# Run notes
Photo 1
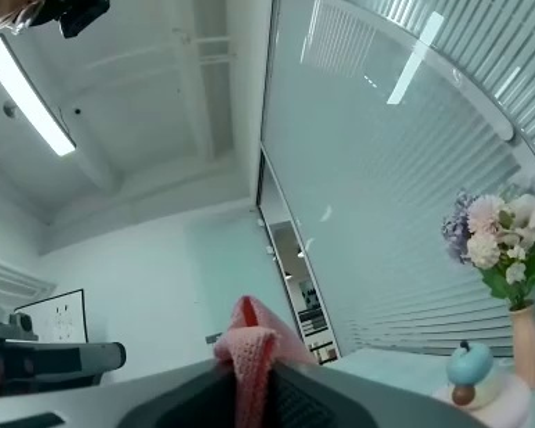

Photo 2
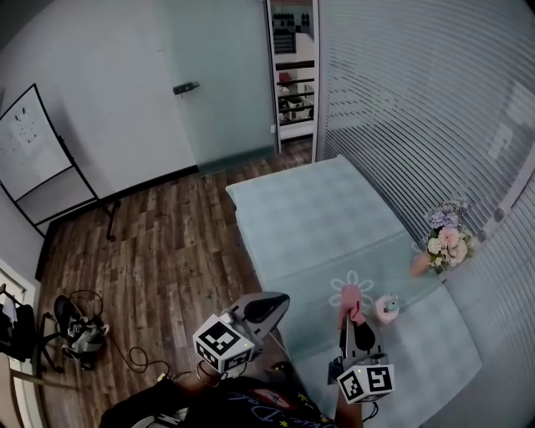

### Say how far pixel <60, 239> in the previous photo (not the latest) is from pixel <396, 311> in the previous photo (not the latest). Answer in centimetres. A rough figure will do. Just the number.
355

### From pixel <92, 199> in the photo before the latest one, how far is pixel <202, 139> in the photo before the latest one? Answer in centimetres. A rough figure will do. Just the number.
175

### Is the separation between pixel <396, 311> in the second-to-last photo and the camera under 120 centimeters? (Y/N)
Y

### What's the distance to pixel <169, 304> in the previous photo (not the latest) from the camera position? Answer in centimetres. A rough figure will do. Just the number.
184

